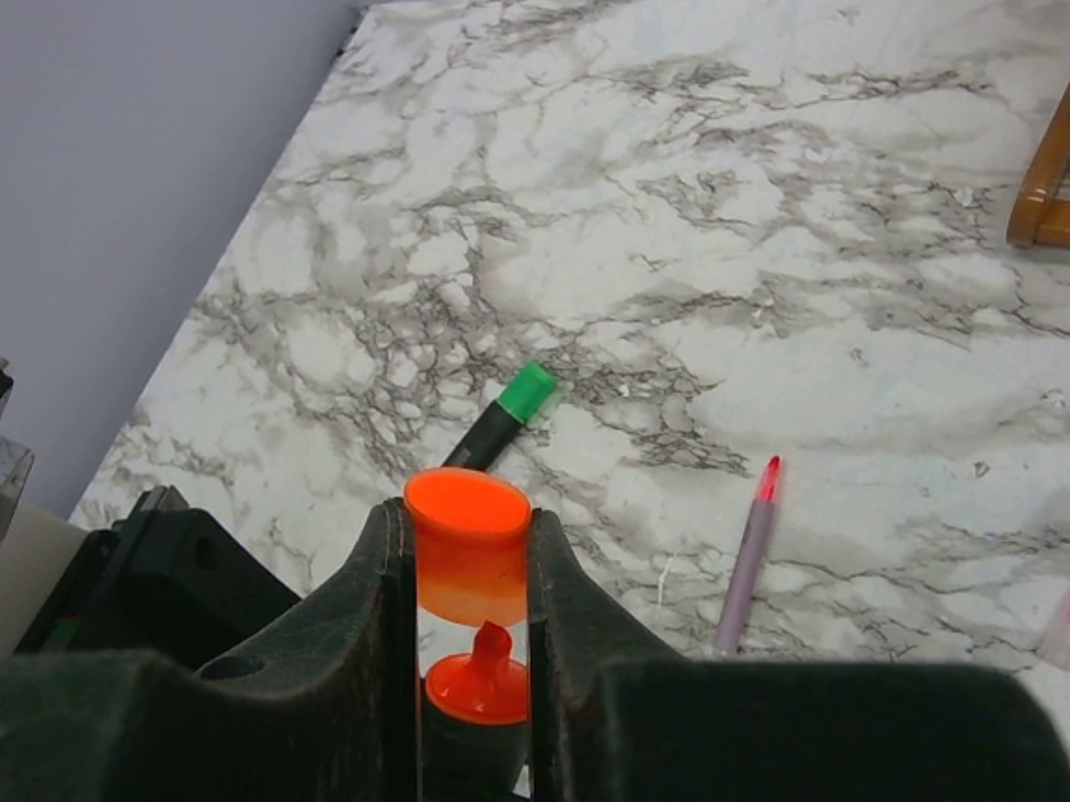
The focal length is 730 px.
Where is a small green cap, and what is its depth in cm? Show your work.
Pixel: (531, 387)
Endpoints: (510, 412), (544, 371)
Apparent size = √((544 - 510)² + (412 - 371)²) = 53 px
Actual size ≈ 3.3 cm
Depth = focal length · actual size / apparent size = 730 · 3.3 / 53 = 45.5 cm
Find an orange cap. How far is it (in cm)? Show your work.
Pixel: (482, 687)
Endpoints: (460, 656), (515, 723)
Apparent size = √((515 - 460)² + (723 - 656)²) = 87 px
Actual size ≈ 1.9 cm
Depth = focal length · actual size / apparent size = 730 · 1.9 / 87 = 15.9 cm
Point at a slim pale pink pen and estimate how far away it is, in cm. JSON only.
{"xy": [750, 557], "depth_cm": 35.9}
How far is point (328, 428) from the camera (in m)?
0.547
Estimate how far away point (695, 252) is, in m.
0.450
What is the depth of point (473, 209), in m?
0.559
